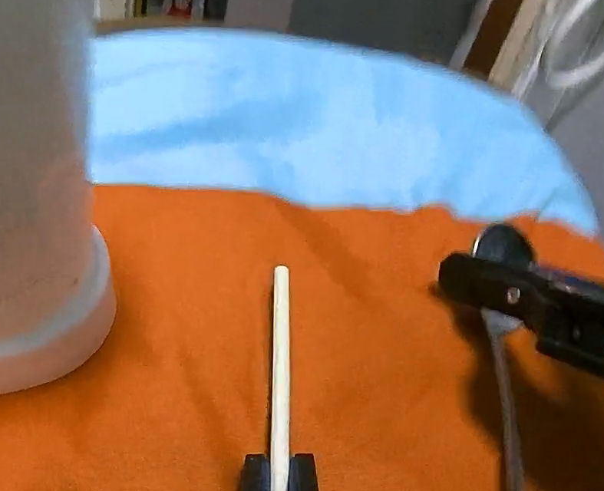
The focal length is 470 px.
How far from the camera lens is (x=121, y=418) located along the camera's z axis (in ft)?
0.38

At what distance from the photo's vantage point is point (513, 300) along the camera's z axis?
14.9 cm

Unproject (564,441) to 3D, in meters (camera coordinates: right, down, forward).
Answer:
(0.102, 0.068, 0.147)

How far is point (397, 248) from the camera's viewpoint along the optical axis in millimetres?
201

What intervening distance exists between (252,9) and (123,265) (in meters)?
1.22

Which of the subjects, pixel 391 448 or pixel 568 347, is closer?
pixel 568 347

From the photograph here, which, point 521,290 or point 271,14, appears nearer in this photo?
point 521,290

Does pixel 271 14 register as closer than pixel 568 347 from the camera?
No

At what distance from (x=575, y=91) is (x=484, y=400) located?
895 millimetres

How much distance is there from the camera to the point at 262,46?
0.918 ft

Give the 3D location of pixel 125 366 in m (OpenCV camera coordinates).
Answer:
(-0.052, 0.034, 0.129)

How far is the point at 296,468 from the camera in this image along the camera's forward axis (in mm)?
106

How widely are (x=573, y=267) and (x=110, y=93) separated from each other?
26.8 centimetres

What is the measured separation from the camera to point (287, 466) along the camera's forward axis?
0.368 ft

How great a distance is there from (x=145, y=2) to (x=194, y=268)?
1673mm

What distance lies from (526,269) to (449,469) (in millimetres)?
72

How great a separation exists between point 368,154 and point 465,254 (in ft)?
0.31

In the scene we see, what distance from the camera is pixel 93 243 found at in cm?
11.9

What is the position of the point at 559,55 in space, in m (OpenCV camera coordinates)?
(0.494, -0.396, 0.770)

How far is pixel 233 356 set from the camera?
0.462 ft

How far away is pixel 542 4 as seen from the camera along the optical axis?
0.71 meters

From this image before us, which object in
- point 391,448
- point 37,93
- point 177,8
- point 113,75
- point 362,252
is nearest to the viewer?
point 37,93

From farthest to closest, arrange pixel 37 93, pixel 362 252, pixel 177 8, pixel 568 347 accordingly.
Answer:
pixel 177 8 → pixel 362 252 → pixel 568 347 → pixel 37 93
